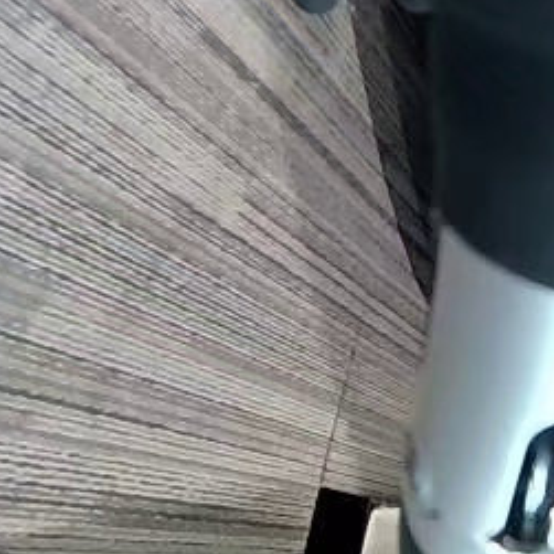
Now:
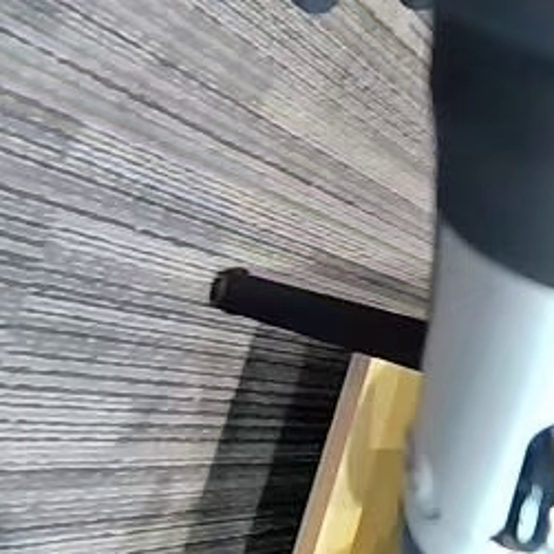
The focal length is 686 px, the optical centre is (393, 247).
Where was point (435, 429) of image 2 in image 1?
on the gripper
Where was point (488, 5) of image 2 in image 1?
on the gripper
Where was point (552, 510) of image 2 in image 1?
on the gripper
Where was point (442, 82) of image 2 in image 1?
on the gripper
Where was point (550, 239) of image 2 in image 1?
on the gripper
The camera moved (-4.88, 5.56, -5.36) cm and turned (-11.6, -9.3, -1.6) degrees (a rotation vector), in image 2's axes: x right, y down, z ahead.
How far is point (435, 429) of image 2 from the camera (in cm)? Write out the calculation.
In image 1: it moves with the camera, so can't triangulate
Estimated depth ≈ 9.4 cm
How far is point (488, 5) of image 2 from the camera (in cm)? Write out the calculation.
In image 1: it moves with the camera, so can't triangulate
Estimated depth ≈ 6.2 cm
